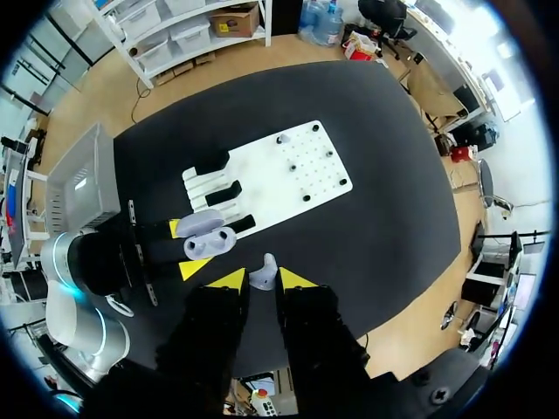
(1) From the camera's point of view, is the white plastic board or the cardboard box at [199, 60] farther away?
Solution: the cardboard box
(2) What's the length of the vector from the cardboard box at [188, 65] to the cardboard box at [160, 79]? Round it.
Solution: 28 cm
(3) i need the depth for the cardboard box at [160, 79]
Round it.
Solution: 115 cm
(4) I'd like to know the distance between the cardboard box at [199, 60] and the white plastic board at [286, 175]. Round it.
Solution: 157 cm
